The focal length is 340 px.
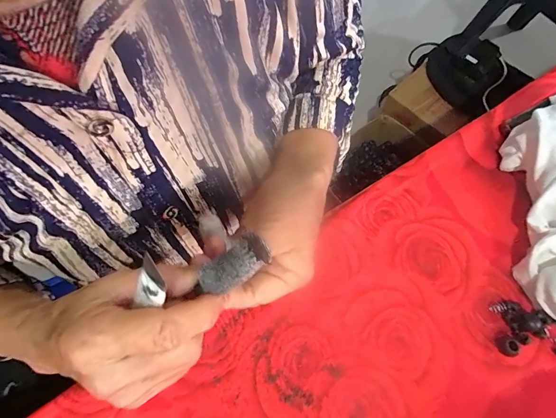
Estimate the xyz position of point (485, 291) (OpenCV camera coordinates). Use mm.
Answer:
(181, 72, 293)

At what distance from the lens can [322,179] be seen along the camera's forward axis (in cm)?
25.9

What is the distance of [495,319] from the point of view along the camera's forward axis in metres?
0.285

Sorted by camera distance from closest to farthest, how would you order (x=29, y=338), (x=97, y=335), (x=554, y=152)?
1. (x=97, y=335)
2. (x=29, y=338)
3. (x=554, y=152)

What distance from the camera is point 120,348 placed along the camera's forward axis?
17.1 centimetres

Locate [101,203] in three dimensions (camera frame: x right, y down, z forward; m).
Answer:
(-0.114, -0.004, 0.218)

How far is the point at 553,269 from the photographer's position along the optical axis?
0.886 feet

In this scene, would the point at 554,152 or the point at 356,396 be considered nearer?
the point at 356,396

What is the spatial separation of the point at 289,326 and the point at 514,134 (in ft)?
0.952

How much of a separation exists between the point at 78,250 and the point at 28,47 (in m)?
0.143

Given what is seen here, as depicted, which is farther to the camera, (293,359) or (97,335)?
(293,359)

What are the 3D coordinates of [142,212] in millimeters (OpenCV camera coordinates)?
(-97, 2, 241)

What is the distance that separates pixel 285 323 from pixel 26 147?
0.213 meters

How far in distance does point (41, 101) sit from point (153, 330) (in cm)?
12.0

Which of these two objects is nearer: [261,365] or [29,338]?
[29,338]

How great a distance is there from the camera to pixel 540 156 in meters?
0.301

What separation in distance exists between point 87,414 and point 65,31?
0.249 metres

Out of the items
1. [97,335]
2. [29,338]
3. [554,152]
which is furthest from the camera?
[554,152]

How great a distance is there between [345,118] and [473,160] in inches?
5.87

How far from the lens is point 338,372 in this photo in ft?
0.868

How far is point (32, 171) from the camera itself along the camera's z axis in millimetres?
183

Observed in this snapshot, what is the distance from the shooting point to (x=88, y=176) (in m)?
0.199

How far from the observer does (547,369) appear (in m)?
0.268
